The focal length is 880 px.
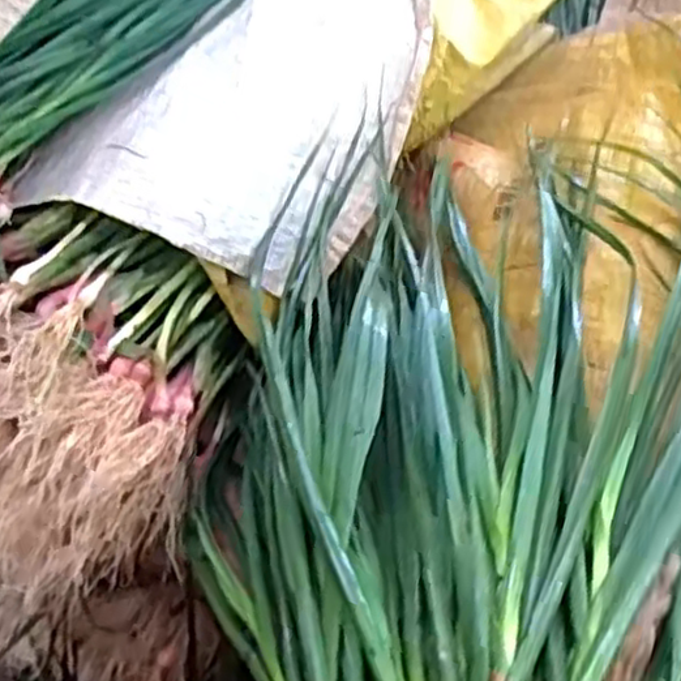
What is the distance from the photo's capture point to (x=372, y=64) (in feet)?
2.055

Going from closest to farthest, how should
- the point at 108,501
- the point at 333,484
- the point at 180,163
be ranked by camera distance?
the point at 333,484
the point at 108,501
the point at 180,163

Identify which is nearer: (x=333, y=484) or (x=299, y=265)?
(x=333, y=484)

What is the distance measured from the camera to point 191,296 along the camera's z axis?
547 millimetres

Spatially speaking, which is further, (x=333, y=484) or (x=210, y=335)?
(x=210, y=335)

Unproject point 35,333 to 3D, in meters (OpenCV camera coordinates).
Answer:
(-0.176, -0.004, 0.494)

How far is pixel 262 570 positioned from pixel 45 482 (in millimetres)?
140

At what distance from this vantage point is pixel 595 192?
60.3 centimetres

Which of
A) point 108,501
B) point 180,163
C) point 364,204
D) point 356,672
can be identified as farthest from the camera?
point 364,204

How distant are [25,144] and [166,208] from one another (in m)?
0.103

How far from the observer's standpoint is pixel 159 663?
583 millimetres

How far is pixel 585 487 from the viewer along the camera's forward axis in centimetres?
41.1

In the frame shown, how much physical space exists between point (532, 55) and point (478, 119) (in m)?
0.092

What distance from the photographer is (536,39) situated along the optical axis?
2.712 feet

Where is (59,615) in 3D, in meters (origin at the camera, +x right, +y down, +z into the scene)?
(-0.199, 0.193, 0.613)

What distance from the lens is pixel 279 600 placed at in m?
0.422

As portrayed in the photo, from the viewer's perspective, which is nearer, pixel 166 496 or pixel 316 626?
pixel 316 626

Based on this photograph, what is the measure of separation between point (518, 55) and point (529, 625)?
59.0 centimetres

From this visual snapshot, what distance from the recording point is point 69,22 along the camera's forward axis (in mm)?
536

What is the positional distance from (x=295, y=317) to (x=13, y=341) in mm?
174

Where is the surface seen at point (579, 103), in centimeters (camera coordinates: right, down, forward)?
(18.7, -18.8, 70.6)

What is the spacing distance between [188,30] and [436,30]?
0.194 metres

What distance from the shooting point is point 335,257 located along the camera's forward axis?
1.950 feet
